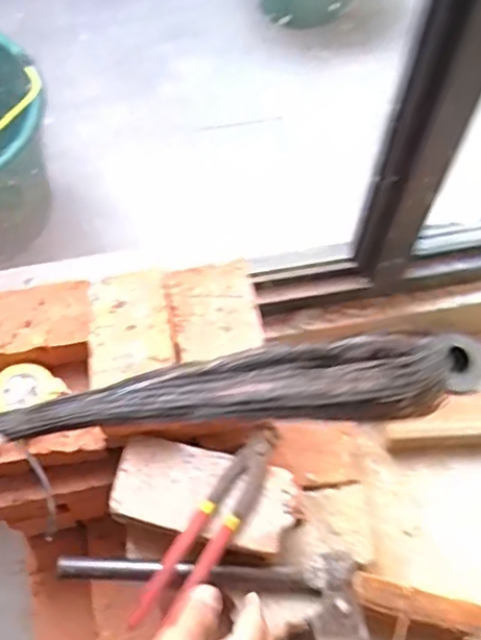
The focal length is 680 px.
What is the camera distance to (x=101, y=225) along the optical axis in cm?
116.6

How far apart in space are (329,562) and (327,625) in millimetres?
57

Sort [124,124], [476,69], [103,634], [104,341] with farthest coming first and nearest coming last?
1. [124,124]
2. [103,634]
3. [104,341]
4. [476,69]

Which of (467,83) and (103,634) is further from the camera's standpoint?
(103,634)

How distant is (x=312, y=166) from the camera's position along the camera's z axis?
3.900ft

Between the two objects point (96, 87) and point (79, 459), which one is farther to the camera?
point (96, 87)

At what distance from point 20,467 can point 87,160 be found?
62.3 cm

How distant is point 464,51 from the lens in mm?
565

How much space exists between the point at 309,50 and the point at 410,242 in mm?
606

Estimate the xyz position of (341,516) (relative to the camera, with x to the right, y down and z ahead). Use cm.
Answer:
(11.3, 22.2, 76.1)

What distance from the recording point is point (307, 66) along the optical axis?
4.135ft

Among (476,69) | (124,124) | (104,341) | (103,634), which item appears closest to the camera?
(476,69)

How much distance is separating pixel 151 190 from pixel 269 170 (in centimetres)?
20.4

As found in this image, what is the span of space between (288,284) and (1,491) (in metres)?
0.407

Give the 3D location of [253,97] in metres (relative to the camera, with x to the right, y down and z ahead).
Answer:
(0.018, -0.385, 1.246)

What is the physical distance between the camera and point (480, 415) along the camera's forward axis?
82.7 centimetres

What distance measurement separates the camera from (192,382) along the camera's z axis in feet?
1.594

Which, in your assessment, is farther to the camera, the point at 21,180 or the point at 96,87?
the point at 96,87

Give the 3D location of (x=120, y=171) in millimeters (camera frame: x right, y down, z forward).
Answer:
(-205, -248, 1166)

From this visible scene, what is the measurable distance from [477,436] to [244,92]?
0.735 metres

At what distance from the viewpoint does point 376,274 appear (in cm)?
82.1

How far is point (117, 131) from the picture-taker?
1200 millimetres

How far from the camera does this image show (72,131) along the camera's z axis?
1176mm
